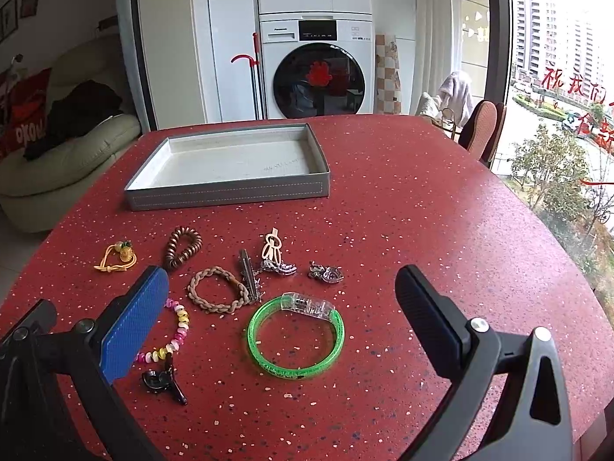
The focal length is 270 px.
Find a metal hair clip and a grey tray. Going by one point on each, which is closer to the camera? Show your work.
Metal hair clip: at (330, 274), depth ≈ 24.3 cm
Grey tray: at (257, 164), depth ≈ 45.1 cm
Compare the depths: 24.3 < 45.1
Closer to the camera: metal hair clip
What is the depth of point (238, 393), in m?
0.154
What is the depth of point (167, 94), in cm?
111.5
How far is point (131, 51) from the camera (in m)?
0.999
